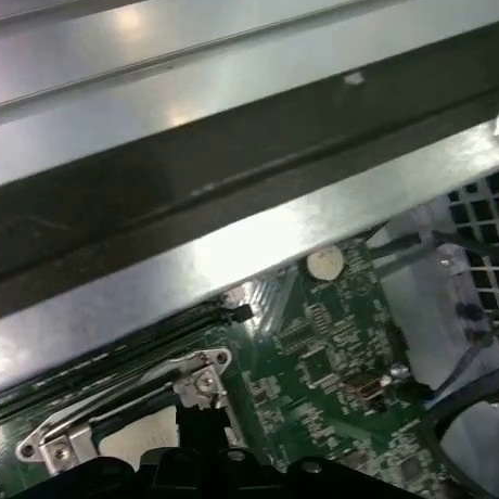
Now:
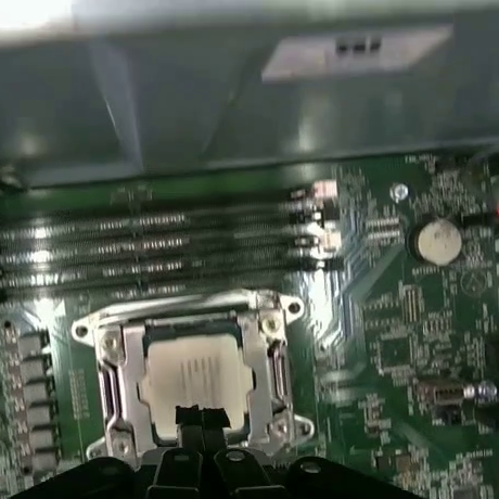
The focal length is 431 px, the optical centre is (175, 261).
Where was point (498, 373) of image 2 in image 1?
[402, 354]
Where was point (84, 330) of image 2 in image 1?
[29, 449]
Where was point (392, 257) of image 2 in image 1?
[291, 284]
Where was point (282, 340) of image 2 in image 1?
[220, 391]
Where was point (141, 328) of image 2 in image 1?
[86, 428]
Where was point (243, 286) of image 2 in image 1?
[171, 355]
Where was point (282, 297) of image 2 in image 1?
[208, 352]
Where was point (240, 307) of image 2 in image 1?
[173, 375]
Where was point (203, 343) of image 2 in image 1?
[150, 422]
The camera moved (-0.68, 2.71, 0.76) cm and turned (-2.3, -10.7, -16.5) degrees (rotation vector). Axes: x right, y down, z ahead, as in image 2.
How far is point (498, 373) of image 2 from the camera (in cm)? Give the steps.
In image 1: (402, 354)
Lens distortion: small
Corrected for the turn = (402, 354) rotated by (2.3, 10.7, 16.5) degrees = (473, 426)
Disparity in y = 426 - 373 = 53 px
Pixels from centre = 426 - 261 = 165 px
Depth = (focal length · move down - pixels from centre · move ahead) / disparity = (431 · 2.71 - 165 · 0.76) / 53 = (1168.01 - 125.4) / 53 = 1042.61 / 53 = 19.7 cm
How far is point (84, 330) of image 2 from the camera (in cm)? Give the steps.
In image 1: (29, 449)
Lens distortion: small
Corrected for the turn = (29, 449) rotated by (2.3, 10.7, 16.5) degrees = (74, 385)
Disparity in y = 385 - 330 = 55 px
Pixels from centre = 385 - 261 = 124 px
Depth = (focal length · move down - pixels from centre · move ahead) / disparity = (431 · 2.71 - 124 · 0.76) / 55 = (1168.01 - 94.24) / 55 = 1073.77 / 55 = 19.5 cm
